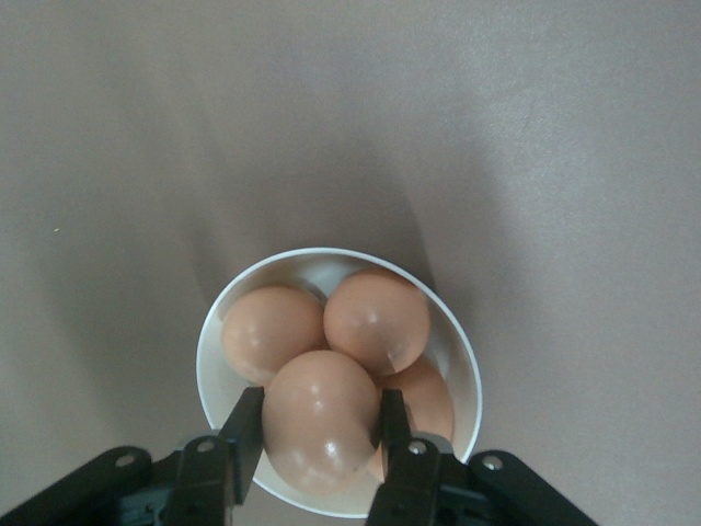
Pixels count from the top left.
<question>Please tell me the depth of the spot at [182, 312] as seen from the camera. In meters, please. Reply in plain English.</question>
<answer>The spot at [182, 312] appears at a camera distance of 0.229 m.</answer>
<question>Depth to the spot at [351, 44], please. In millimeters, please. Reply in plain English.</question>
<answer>The spot at [351, 44] appears at a camera distance of 180 mm.</answer>
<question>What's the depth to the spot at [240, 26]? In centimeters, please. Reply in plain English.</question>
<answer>The spot at [240, 26] appears at a camera distance of 18.8 cm.</answer>
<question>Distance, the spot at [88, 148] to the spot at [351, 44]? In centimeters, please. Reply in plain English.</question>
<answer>From the spot at [88, 148] to the spot at [351, 44] it is 14.5 cm.</answer>
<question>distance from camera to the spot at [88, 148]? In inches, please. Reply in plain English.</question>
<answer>From where the picture was taken, the spot at [88, 148] is about 8.6 in away.</answer>
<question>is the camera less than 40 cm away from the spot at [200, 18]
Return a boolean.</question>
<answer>True</answer>
